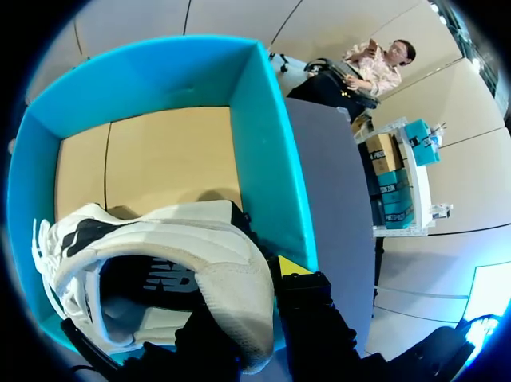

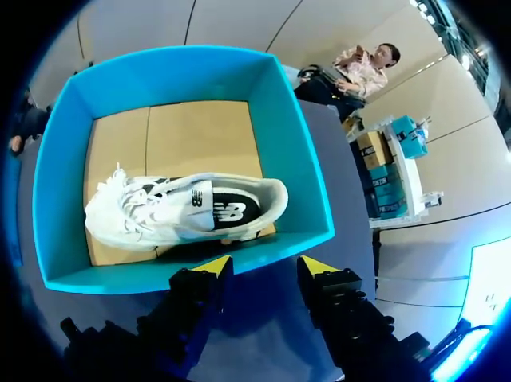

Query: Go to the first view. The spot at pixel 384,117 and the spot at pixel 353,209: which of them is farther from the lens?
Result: spot at pixel 384,117
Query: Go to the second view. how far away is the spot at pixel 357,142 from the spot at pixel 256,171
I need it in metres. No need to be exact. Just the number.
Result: 1.23
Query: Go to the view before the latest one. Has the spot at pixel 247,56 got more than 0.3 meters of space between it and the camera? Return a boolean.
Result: False
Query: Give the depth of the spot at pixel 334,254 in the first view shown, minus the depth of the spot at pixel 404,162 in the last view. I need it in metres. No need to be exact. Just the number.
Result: -0.56
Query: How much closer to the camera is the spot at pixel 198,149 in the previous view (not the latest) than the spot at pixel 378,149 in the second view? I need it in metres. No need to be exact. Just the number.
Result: 0.84
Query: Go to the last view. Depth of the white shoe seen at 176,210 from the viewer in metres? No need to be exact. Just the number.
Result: 0.15
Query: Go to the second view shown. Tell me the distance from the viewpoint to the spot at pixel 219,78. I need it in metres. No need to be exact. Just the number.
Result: 0.24
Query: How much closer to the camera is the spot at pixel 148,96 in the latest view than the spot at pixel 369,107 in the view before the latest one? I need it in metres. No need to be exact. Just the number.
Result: 0.60
